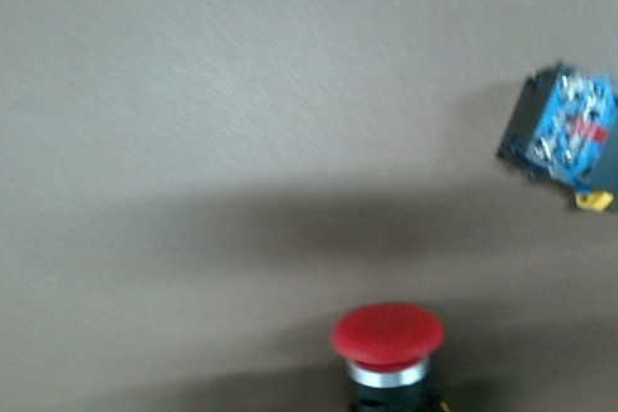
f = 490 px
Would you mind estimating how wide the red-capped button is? The real width of the red-capped button is roughly 3.9 cm.
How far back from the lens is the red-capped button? The red-capped button sits 16.9 cm from the camera.
